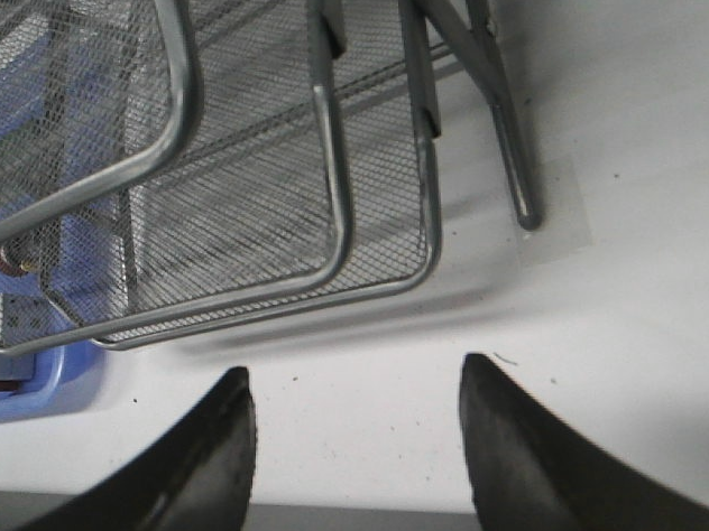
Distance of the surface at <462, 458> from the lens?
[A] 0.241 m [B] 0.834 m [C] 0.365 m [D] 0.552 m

A

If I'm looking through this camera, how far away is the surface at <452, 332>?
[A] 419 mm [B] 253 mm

B

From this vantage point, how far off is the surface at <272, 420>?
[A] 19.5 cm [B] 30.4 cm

B

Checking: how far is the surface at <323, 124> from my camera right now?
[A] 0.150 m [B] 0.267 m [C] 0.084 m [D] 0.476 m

A

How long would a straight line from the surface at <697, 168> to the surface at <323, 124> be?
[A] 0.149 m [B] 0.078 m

A

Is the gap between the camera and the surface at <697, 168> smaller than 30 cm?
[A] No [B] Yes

B

